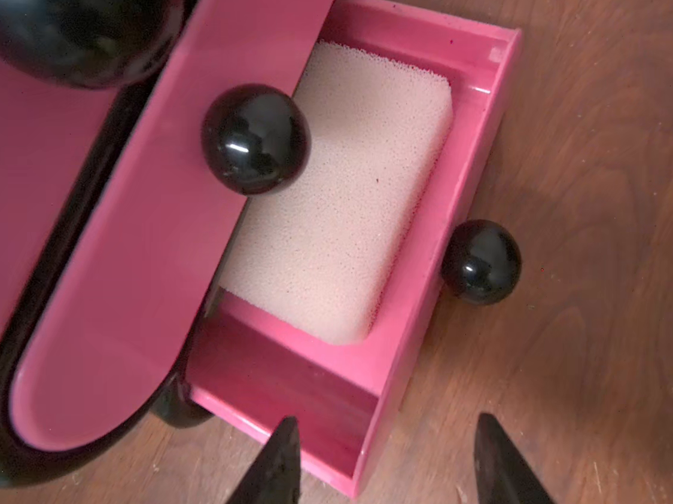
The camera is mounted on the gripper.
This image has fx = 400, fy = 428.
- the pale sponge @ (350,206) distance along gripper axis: 85 millimeters
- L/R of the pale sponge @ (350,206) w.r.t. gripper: left
